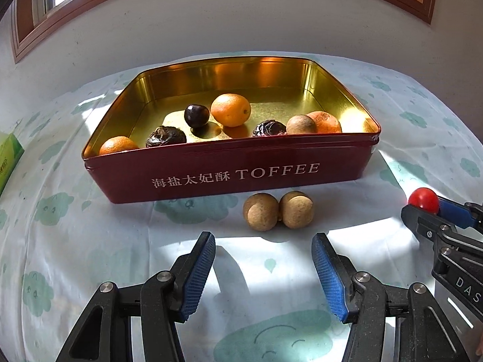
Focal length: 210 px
1. teleop here, will the brown round fruit located at (260, 208) fit between the pads at 4 cm open?
Yes
2. how far away is the brown round fruit located at (260, 208) from the small dark fruit located at (271, 127)
7.3 cm
